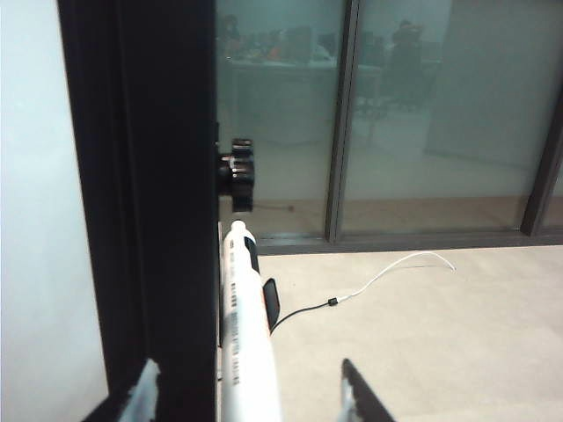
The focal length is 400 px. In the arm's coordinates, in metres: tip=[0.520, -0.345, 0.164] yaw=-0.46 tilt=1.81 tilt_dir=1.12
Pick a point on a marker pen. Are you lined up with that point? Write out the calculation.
Marker pen: at (244, 334)
Going straight down, the gripper lands at: (248, 396)
Error right in the image: about -0.003 m
Error up in the image: about 0.023 m
Image right, in the arm's axes = (cos(yaw), sin(yaw)) = (cos(-0.46), sin(-0.46)) = (0.896, -0.444)
Image up, in the arm's axes = (-sin(yaw), cos(yaw)) = (0.444, 0.896)
Move = error right * image right + error up * image up = -0.003 * (0.896, -0.444) + 0.023 * (0.444, 0.896) = (0.008, 0.022) m
Goal = tip + move = (0.520, -0.345) + (0.008, 0.022) = (0.528, -0.323) m
Distance to move = sqrt(0.008^2 + 0.022^2) = 0.023 m
Lined up (within 0.02 m)? 0.023 >= 0.02, so no
